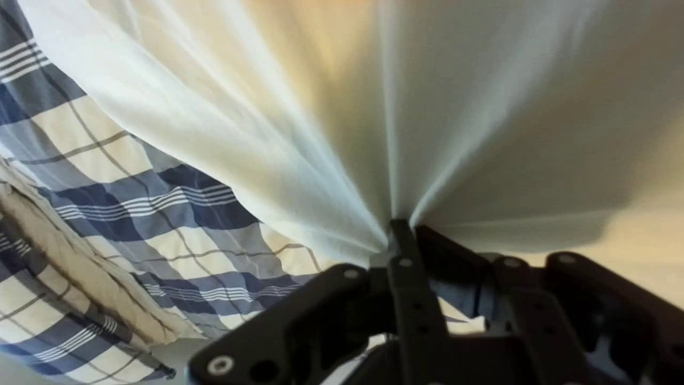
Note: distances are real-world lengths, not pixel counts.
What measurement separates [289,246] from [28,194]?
0.57 meters

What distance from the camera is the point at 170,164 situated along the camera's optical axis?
2.024 feet

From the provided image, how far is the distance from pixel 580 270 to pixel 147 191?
706 mm

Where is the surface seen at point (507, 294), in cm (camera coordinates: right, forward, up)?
(4.2, 10.2, -2.6)

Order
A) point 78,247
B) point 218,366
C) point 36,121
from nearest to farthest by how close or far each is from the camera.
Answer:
point 218,366, point 36,121, point 78,247

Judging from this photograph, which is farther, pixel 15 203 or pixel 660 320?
pixel 15 203

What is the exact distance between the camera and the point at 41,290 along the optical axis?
924 mm

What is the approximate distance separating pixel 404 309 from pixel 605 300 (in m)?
0.06

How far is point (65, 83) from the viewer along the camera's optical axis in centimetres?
55.4

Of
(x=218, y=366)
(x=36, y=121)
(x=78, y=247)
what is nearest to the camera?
(x=218, y=366)

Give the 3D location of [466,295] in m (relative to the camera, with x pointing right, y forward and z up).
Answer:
(0.033, 0.108, -0.028)

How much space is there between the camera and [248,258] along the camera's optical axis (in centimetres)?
76.2

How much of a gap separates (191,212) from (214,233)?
0.06 metres

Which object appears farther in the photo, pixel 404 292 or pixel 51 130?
pixel 51 130

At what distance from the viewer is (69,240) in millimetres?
926

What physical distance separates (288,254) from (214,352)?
63.8cm

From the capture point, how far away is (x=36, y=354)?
964 mm

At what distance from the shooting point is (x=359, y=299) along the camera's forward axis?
118 mm

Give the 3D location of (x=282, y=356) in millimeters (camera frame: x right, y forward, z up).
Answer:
(-14, 89, -37)

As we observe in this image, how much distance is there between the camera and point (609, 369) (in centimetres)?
10.1

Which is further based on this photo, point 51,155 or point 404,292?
point 51,155

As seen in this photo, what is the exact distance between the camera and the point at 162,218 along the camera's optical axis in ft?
2.41

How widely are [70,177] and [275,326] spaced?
783 millimetres
